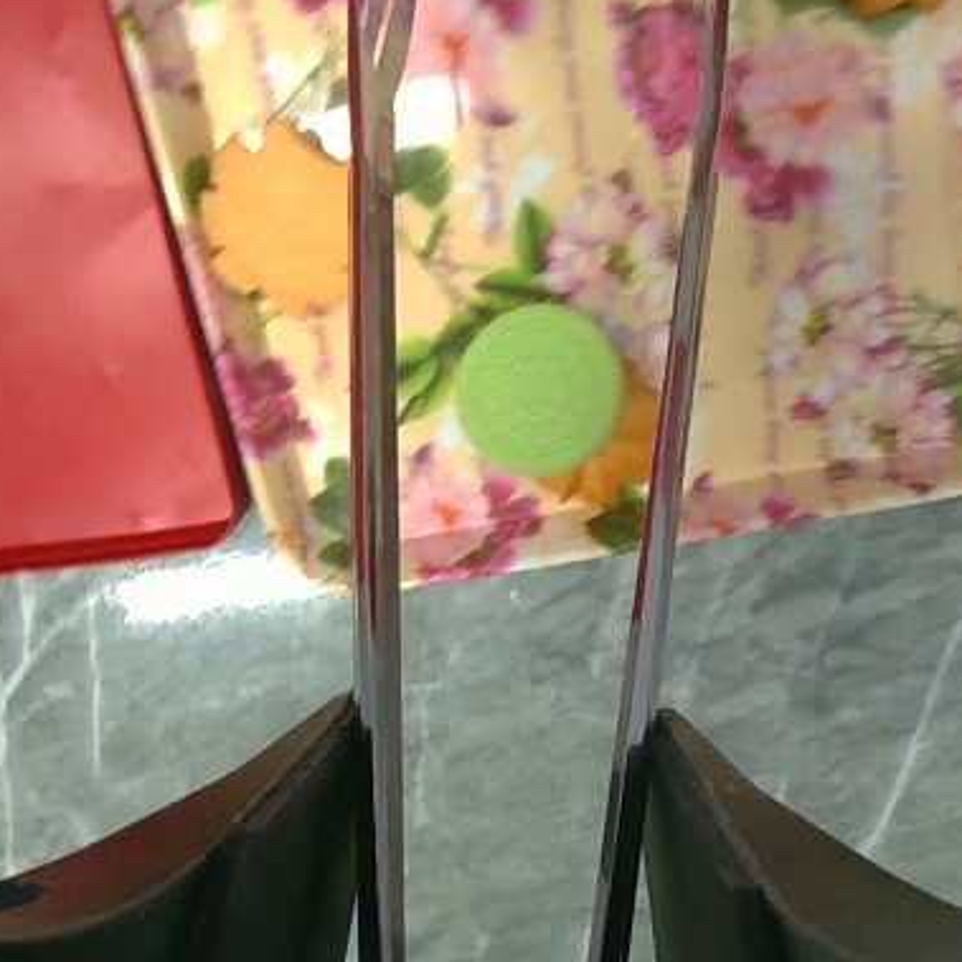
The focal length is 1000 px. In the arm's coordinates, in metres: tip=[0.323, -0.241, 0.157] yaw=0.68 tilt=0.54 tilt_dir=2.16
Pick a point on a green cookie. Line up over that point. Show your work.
Green cookie: at (541, 376)
Where the gripper would land: (505, 499)
Offset right in the image ≈ 0.009 m
Offset up in the image ≈ 0.036 m
Image right, in the arm's axes = (cos(yaw), sin(yaw)) = (cos(0.68), sin(0.68)) = (0.778, 0.629)
Image up, in the arm's axes = (-sin(yaw), cos(yaw)) = (-0.629, 0.778)
Move = offset right × image right + offset up × image up = 0.009 × (0.778, 0.629) + 0.036 × (-0.629, 0.778) = (-0.016, 0.034) m
New position = tip + move = (0.323, -0.241) + (-0.016, 0.034) = (0.307, -0.207) m
Distance to move = √((-0.016)² + 0.034²) = 0.038 m
Lined up before moving (within 0.02 m)? 0.038 ≥ 0.02, so no
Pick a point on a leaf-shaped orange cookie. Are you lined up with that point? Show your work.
Leaf-shaped orange cookie: at (277, 199)
Where the gripper would land: (505, 499)
Offset right in the image ≈ -0.055 m
Offset up in the image ≈ 0.079 m
Image right, in the arm's axes = (cos(yaw), sin(yaw)) = (cos(0.68), sin(0.68)) = (0.778, 0.629)
Image up, in the arm's axes = (-sin(yaw), cos(yaw)) = (-0.629, 0.778)
Move = offset right × image right + offset up × image up = -0.055 × (0.778, 0.629) + 0.079 × (-0.629, 0.778) = (-0.092, 0.027) m
New position = tip + move = (0.323, -0.241) + (-0.092, 0.027) = (0.231, -0.214) m
Distance to move = √((-0.092)² + 0.027²) = 0.096 m
Lined up (within 0.02 m)? 0.096 ≥ 0.02, so no
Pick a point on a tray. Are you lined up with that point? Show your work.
Tray: at (874, 338)
Where the gripper would land: (505, 499)
Offset right in the image ≈ 0.100 m
Offset up in the image ≈ 0.045 m
Image right, in the arm's axes = (cos(yaw), sin(yaw)) = (cos(0.68), sin(0.68)) = (0.778, 0.629)
Image up, in the arm's axes = (-sin(yaw), cos(yaw)) = (-0.629, 0.778)
Move = offset right × image right + offset up × image up = 0.100 × (0.778, 0.629) + 0.045 × (-0.629, 0.778) = (0.049, 0.098) m
New position = tip + move = (0.323, -0.241) + (0.049, 0.098) = (0.372, -0.143) m
Distance to move = √(0.049² + 0.098²) = 0.110 m
Lined up (within 0.02 m)? 0.110 ≥ 0.02, so no
